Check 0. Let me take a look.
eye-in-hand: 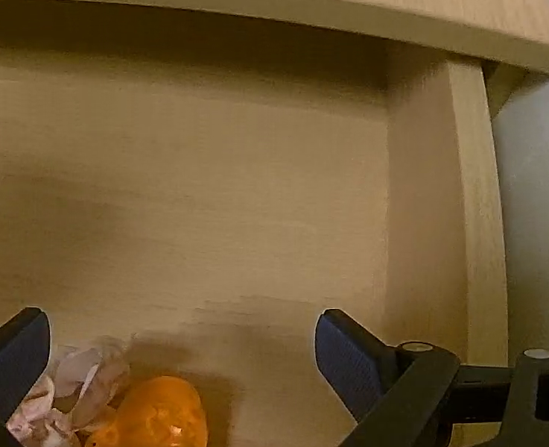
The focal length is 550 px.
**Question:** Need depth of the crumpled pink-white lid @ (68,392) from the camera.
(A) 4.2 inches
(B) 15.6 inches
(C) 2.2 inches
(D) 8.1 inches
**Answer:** (D) 8.1 inches

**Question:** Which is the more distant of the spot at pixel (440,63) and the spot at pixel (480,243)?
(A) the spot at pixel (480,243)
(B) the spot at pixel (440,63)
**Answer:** (B) the spot at pixel (440,63)

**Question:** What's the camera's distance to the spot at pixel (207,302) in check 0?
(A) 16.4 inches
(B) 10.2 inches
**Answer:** (B) 10.2 inches

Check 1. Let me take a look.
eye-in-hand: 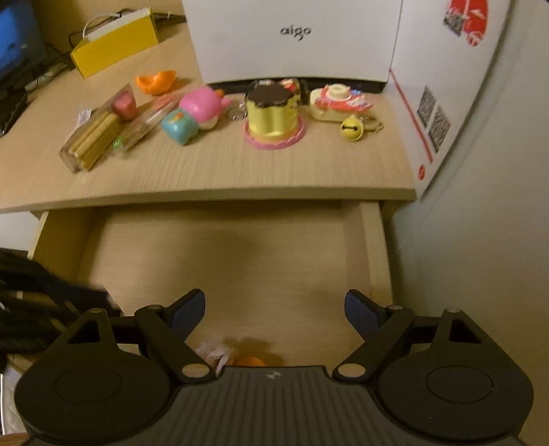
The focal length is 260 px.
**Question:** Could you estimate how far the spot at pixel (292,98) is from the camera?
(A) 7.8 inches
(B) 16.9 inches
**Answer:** (A) 7.8 inches

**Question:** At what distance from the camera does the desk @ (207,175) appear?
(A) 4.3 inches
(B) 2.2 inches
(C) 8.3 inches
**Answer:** (C) 8.3 inches

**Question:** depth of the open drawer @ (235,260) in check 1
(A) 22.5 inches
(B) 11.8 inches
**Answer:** (B) 11.8 inches

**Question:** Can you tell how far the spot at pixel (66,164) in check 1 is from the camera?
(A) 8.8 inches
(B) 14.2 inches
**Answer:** (A) 8.8 inches

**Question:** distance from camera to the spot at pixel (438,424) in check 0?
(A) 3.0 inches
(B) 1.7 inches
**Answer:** (A) 3.0 inches

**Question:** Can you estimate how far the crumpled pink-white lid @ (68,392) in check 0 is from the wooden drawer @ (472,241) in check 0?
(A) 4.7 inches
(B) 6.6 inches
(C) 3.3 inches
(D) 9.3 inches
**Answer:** (B) 6.6 inches

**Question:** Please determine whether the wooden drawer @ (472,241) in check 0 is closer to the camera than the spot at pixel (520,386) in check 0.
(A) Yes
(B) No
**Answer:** (B) No

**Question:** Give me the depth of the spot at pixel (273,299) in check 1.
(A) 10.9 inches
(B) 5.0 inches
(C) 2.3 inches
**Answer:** (A) 10.9 inches

